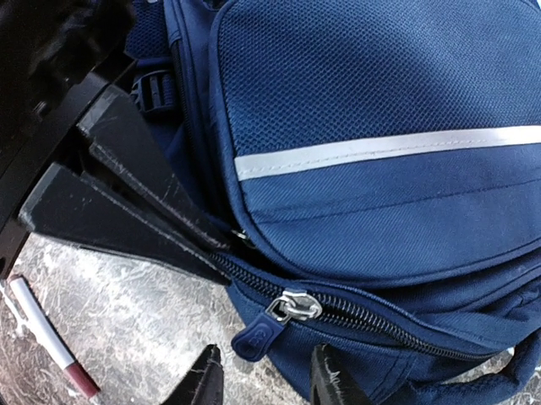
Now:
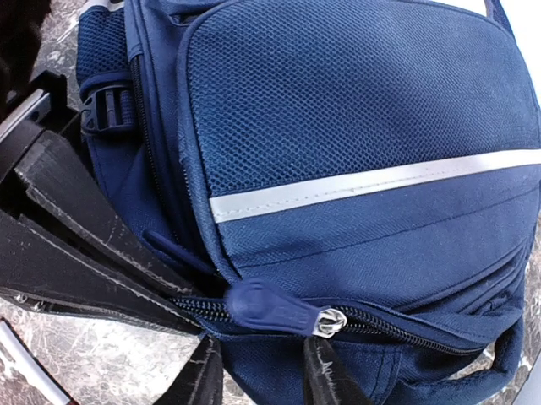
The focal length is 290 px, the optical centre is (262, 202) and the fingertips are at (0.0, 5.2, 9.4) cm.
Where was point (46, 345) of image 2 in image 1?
[59, 304]
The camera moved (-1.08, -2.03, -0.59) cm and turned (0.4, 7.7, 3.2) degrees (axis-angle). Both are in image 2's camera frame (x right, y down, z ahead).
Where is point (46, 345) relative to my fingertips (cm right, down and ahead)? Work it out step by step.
Same point in image 1: (59, 304)
Lens distortion: too large to triangulate
Depth ~ 16.3 cm
Right of the camera ~ -16.9 cm
Down from the camera ~ 11.2 cm
Offset = (right, down, depth) - fingertips = (-16.9, 11.2, 16.3) - (0.0, 5.2, 9.4) = (-16.9, 6.0, 6.9) cm
If I closed now, would that point be between the fingertips? no
